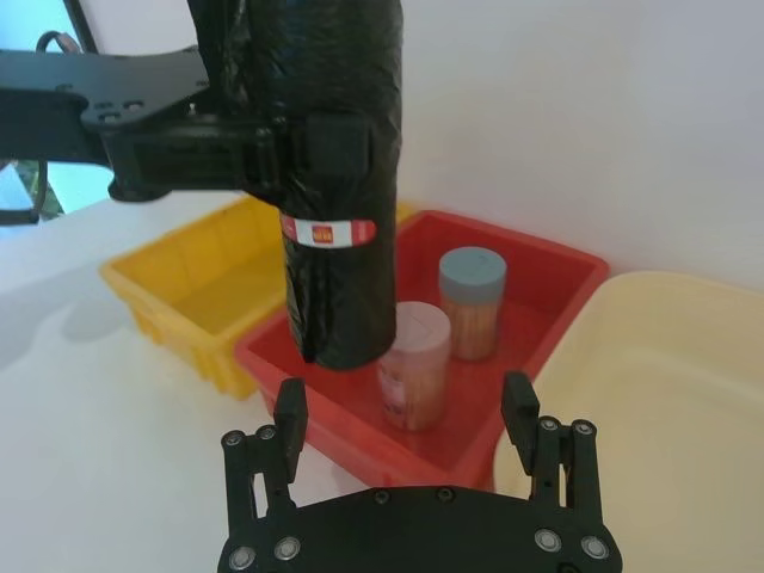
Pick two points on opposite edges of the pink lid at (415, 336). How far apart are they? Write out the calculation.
Physical span ≈ 4.5 cm
Opposite edges: (414, 367), (418, 302)
Apparent span = sqrt((418 - 414)^2 + (367 - 302)^2) = 65 px
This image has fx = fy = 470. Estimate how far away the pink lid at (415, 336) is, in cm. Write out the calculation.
Depth = focal length * physical span / apparent span = 470 * 4.5 / 65 = 32.5 cm
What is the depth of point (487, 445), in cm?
24.3
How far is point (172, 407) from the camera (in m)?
0.369
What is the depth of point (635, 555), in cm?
26.7
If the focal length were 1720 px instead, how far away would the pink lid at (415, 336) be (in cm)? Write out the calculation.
Depth = focal length * physical span / apparent span = 1720 * 4.5 / 65 = 119.1 cm
